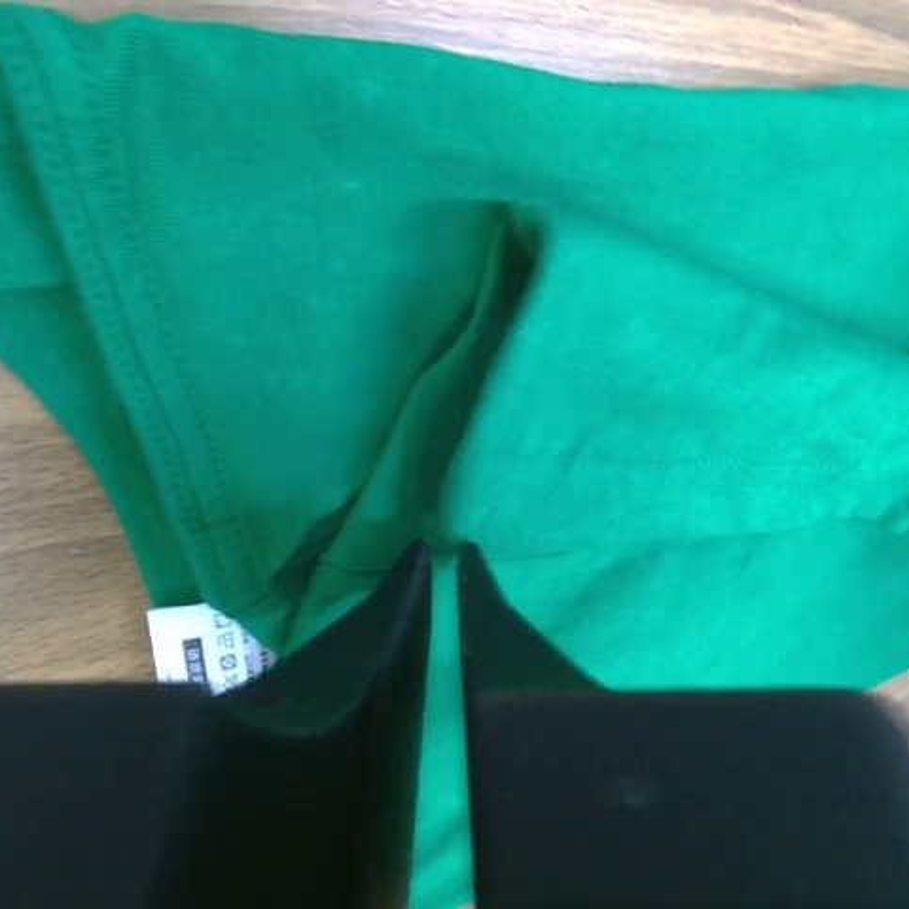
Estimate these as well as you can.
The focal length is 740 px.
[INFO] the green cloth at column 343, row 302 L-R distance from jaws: left by 1.8 cm
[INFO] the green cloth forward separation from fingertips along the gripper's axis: 3.2 cm
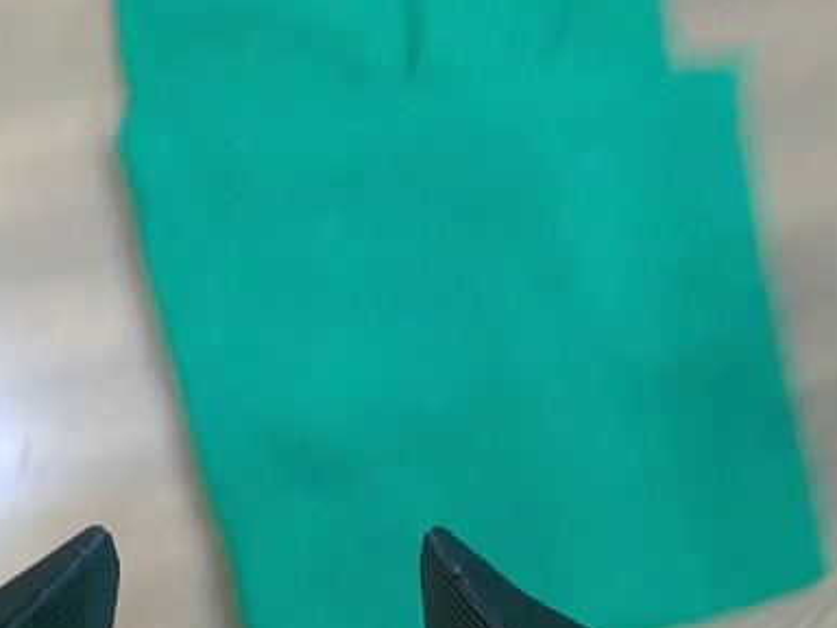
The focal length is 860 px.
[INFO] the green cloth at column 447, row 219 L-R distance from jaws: right by 6.0 cm
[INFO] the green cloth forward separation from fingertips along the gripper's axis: 17.7 cm
